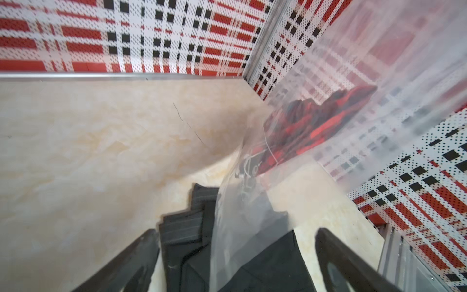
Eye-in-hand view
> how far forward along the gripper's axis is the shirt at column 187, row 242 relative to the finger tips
That'd be 10.7 centimetres.
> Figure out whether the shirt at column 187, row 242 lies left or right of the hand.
Left, judging by the image.
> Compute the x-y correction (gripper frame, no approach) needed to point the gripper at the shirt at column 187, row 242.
The gripper should go 7.7 centimetres left and 16.5 centimetres down.
